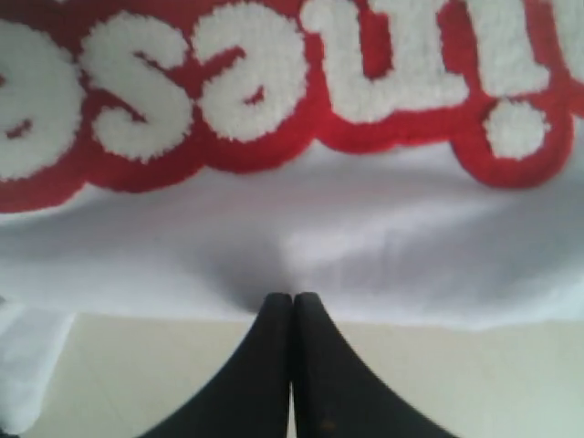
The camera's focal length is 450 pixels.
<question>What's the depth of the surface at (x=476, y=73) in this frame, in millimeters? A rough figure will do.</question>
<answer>140 mm.</answer>
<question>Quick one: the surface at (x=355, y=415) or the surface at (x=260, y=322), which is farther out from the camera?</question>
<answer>The surface at (x=260, y=322).</answer>
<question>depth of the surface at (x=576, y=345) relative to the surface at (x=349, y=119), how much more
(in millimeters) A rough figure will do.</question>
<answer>26 mm.</answer>
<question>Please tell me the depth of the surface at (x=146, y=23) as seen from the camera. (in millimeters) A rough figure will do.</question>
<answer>132 mm.</answer>
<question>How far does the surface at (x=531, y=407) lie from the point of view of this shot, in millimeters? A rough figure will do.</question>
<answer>169 mm.</answer>
